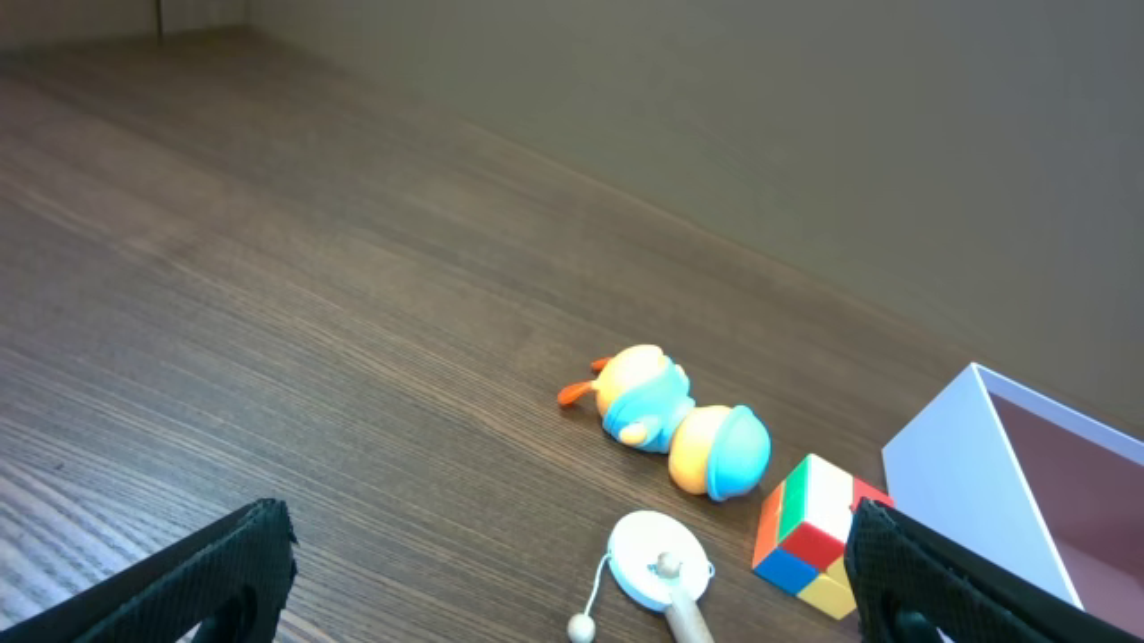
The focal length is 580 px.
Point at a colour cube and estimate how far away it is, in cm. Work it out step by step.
Location: (812, 502)
Edge pixels: (789, 591), (851, 476)
Apparent size = sqrt((851 - 789)**2 + (591 - 476)**2) = 131 px
Physical size ~ 6.7 cm
Depth = focal length * physical size / apparent size = 580 * 6.7 / 131 = 29.7 cm
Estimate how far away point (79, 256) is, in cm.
31.7
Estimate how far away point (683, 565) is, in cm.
27.9
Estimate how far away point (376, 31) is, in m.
0.624
